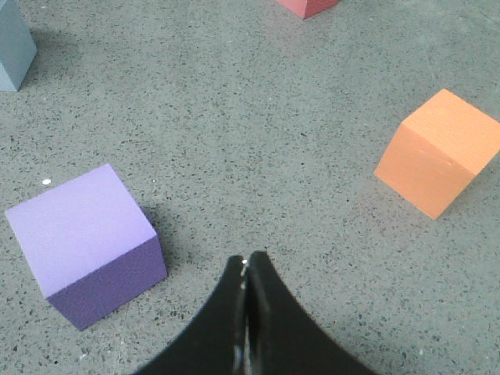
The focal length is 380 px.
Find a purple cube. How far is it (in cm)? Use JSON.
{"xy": [89, 242], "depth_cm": 20.7}
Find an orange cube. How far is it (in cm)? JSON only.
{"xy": [441, 146], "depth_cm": 26.7}
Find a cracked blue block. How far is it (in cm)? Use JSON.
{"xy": [18, 48], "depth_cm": 34.8}
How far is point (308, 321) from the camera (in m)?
0.079
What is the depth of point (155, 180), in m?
0.304
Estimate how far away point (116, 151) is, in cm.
31.7
